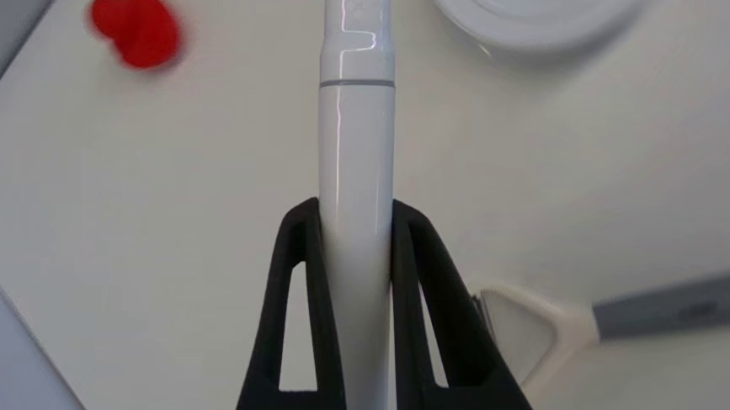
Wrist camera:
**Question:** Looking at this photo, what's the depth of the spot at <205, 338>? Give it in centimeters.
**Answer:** 34.0 cm or so.

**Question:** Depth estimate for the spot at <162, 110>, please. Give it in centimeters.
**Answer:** That's 34.9 cm.

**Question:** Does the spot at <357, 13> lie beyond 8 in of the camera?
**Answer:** no

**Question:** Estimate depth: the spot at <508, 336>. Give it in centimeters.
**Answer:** The spot at <508, 336> sits about 28.7 cm away.

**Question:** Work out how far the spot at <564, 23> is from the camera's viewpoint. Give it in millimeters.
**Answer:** Roughly 253 mm from the viewpoint.

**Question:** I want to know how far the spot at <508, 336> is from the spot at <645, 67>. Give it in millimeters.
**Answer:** 146 mm or so.

